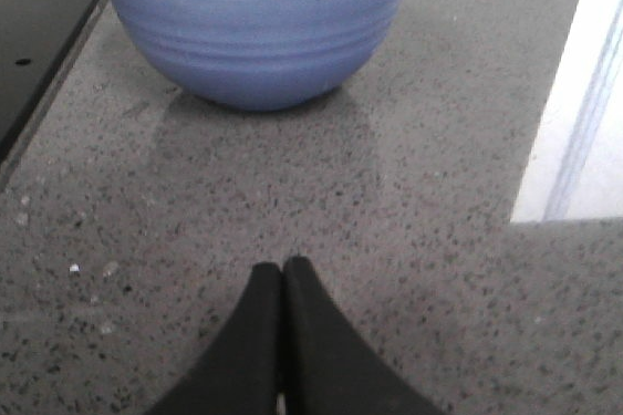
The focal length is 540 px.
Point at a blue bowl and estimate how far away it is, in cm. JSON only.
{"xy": [256, 9], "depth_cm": 20.4}
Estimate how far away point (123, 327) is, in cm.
16.8
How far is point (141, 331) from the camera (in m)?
0.166
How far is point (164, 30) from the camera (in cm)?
22.5
